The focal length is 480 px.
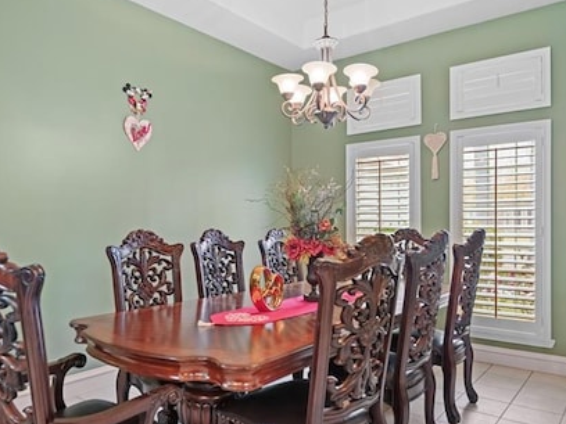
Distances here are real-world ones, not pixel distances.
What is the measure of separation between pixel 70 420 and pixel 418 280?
1492 mm

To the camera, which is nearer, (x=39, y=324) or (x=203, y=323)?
(x=39, y=324)

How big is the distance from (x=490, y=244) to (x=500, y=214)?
0.28 metres

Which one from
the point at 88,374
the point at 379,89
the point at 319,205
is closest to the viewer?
the point at 319,205

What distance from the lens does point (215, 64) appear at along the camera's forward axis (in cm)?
478

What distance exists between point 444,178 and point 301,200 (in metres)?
2.41

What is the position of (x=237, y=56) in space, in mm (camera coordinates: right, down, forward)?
(-477, -1633, 5067)

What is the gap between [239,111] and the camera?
200 inches

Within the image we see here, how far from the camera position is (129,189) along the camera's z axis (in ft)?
12.9

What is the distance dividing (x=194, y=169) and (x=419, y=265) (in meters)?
2.81

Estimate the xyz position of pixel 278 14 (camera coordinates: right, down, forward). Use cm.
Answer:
(-5, -191, 471)

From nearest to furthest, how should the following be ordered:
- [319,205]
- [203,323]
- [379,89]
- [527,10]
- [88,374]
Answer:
[203,323], [319,205], [88,374], [527,10], [379,89]

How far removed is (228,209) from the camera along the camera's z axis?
4.87 m

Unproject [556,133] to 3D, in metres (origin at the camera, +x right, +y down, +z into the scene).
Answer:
(2.24, -0.64, 4.13)

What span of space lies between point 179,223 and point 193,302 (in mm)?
1640

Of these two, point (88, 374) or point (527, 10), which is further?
point (527, 10)

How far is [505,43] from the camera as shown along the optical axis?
4383 mm

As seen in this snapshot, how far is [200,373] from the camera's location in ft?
5.64

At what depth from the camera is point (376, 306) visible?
1.91 metres

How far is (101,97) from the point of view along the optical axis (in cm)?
373

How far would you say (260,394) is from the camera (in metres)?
2.15

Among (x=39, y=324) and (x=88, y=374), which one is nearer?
(x=39, y=324)

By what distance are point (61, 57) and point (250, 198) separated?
2353 millimetres
